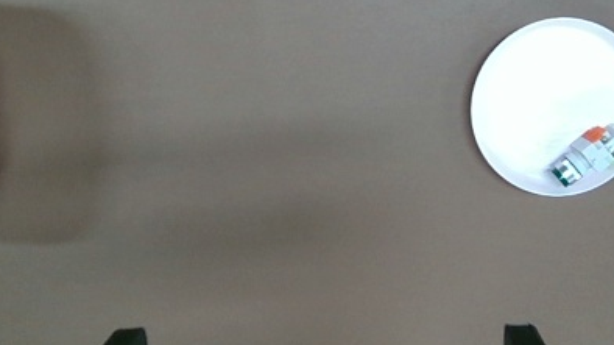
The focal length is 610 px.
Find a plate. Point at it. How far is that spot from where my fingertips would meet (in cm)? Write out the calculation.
Where the fingertips would meet: at (327, 337), depth ≈ 16.4 cm
Plate: at (561, 77), depth ≈ 62.7 cm
Forward = object depth − fingertip depth = 62.7 − 16.4 = 46.3 cm
Right of the fingertips ≈ 21.4 cm
Down from the fingertips ≈ -10.2 cm
Distance = √(forward² + right² + down²) = √(46.3² + 21.4² + (-10.2)²) = 52.0 cm
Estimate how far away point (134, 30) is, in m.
0.630
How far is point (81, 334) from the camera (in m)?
0.679
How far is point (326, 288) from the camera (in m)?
0.667
